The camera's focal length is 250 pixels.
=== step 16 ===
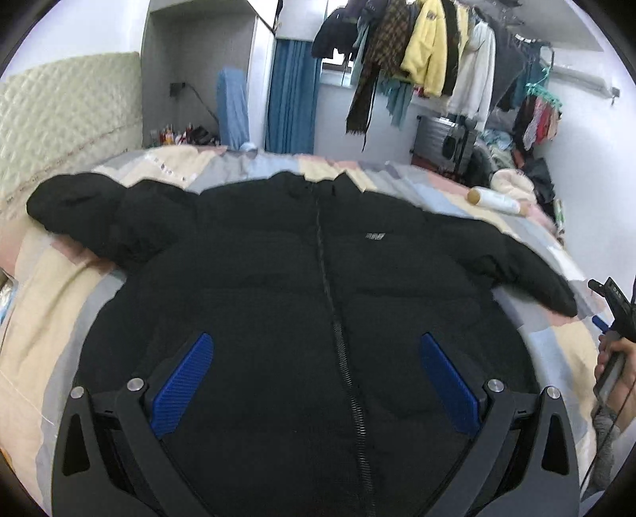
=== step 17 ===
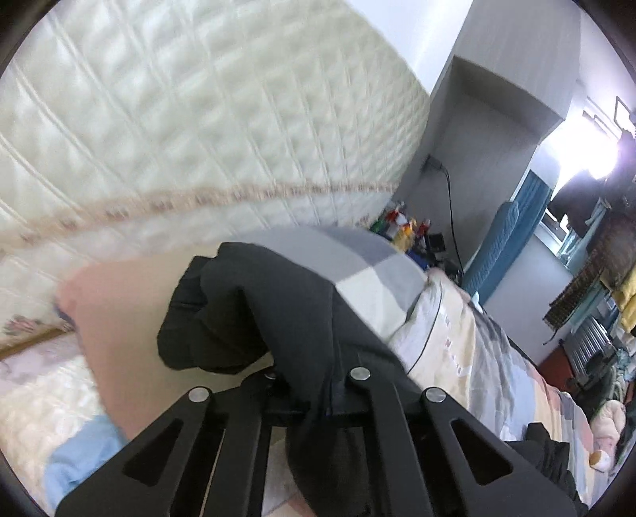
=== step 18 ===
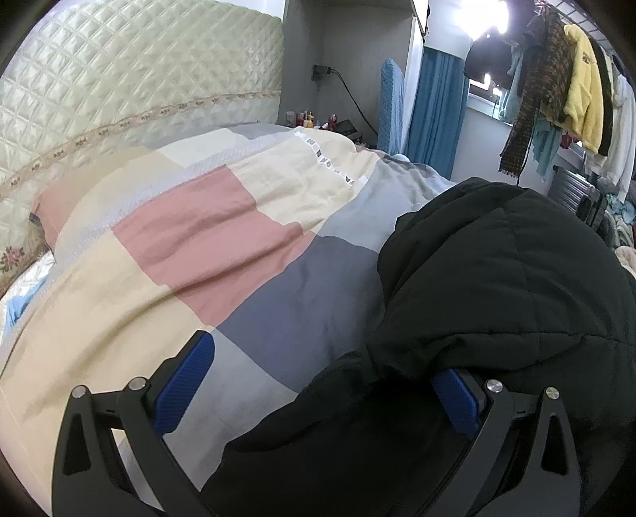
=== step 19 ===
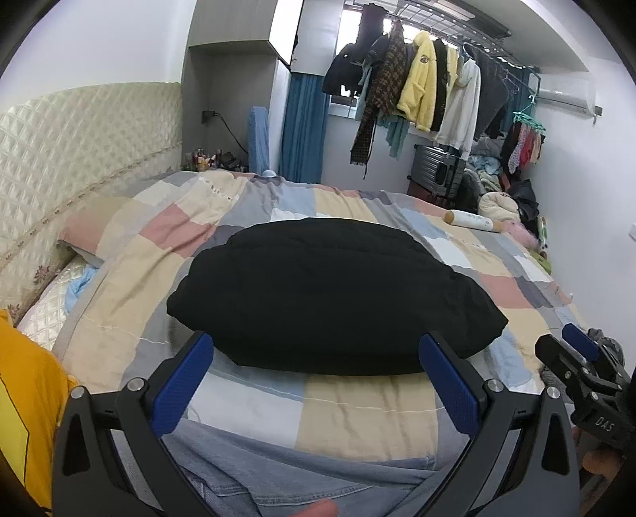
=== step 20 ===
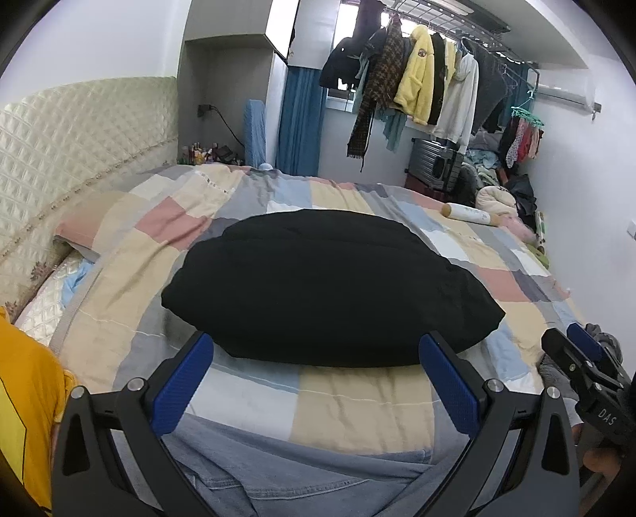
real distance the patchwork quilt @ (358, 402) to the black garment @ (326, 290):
177mm.
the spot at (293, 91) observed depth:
1801mm.
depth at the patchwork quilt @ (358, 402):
316mm.
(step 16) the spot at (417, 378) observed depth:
198mm.
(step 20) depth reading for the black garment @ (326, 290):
318mm.
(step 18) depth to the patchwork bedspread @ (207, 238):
253mm.
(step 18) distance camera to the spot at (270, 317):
205mm.
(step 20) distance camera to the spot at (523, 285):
655mm.
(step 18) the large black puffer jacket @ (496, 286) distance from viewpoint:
94mm.
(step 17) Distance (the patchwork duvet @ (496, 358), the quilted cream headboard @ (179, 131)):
733mm.
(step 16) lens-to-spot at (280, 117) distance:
1744mm.
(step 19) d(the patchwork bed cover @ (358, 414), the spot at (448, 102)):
1902mm.
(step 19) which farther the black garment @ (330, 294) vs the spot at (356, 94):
The spot at (356, 94).
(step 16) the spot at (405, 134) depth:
1969mm.
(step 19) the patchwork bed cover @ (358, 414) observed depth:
305mm.
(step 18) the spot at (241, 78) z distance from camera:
552mm.
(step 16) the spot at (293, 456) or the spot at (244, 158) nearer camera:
The spot at (293, 456).
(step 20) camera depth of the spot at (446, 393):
74mm.
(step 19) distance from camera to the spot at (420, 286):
362mm.
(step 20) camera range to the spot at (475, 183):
1780mm.
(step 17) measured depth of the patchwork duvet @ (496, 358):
445mm.
